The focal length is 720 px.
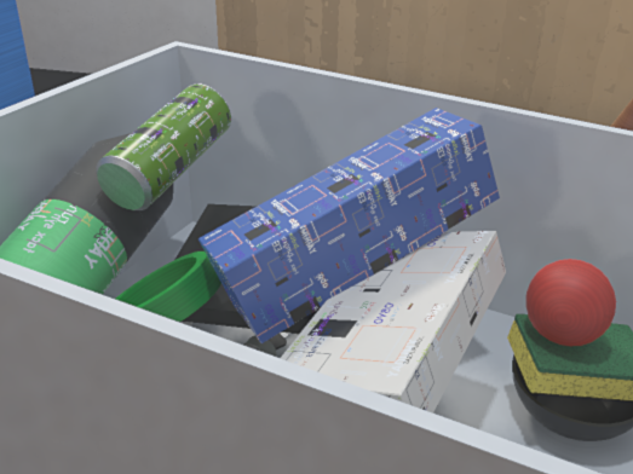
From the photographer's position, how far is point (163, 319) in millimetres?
371

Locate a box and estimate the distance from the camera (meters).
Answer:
(407, 321), 0.477 meters

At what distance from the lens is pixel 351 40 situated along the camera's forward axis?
3.665 feet

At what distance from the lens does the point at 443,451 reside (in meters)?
0.310

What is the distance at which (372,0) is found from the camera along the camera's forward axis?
1074mm

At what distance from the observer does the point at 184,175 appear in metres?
0.843

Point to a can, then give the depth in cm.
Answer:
[163,148], 59.5 cm

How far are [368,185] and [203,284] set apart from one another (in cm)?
14.3

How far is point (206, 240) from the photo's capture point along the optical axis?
537 millimetres

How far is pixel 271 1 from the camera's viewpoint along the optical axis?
113.7 centimetres

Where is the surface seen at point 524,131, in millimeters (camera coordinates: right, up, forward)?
(186, 95, 630)

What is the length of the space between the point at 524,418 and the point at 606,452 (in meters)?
0.070

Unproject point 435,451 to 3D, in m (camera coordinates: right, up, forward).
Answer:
(0.052, -0.094, 0.312)

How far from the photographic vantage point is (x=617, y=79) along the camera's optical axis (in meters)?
0.992
